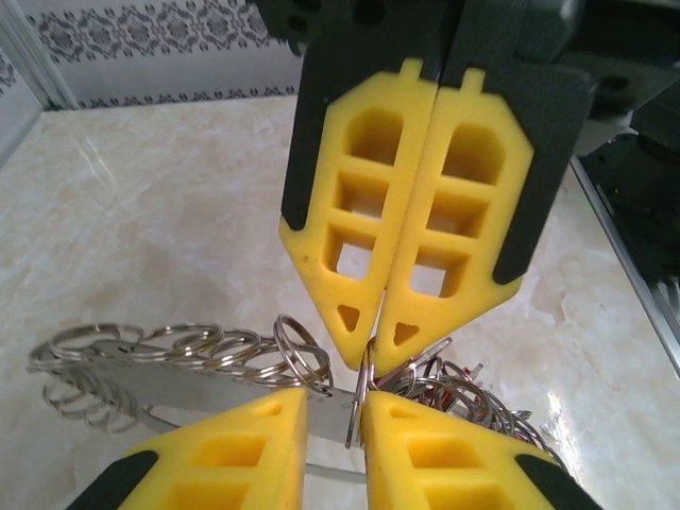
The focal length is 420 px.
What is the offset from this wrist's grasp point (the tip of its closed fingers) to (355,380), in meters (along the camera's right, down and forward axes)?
(0.017, 0.061, 0.231)

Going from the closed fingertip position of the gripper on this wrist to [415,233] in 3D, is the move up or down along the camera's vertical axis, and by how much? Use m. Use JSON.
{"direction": "up", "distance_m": 0.039}

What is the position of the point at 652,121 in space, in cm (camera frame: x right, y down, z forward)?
(25.9, -11.1, 33.5)

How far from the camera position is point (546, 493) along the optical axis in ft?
0.18

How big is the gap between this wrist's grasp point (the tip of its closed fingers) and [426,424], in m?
0.03

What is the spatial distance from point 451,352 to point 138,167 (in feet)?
1.41

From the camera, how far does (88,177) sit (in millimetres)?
516

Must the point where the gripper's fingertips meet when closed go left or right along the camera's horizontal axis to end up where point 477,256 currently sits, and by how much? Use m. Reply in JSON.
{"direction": "right", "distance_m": 0.029}

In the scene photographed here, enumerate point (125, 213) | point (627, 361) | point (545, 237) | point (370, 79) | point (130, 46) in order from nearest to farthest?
1. point (370, 79)
2. point (627, 361)
3. point (545, 237)
4. point (125, 213)
5. point (130, 46)

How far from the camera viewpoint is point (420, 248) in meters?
0.09

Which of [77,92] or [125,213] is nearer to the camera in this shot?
[125,213]

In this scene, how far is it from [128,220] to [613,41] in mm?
471

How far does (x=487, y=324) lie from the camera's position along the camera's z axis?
13.64 inches

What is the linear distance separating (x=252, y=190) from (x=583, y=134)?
1.307 ft

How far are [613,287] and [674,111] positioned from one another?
0.14 m

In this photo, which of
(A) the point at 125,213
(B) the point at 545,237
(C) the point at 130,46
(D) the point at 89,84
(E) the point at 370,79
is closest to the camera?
(E) the point at 370,79

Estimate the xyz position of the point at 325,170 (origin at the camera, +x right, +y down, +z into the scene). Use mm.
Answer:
(-1, -18, 86)

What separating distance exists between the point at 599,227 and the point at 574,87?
0.39 meters

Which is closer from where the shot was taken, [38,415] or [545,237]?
[38,415]

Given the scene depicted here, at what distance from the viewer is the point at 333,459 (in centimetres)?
29.2

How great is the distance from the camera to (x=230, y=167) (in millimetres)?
505

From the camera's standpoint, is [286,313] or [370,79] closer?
[370,79]

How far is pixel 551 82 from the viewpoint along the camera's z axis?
74mm

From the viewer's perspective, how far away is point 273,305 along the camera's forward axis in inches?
14.82

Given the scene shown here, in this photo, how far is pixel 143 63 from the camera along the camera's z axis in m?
0.65

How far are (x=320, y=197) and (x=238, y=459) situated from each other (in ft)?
0.17

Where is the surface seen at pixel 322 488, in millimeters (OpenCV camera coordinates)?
(-7, 156, 281)
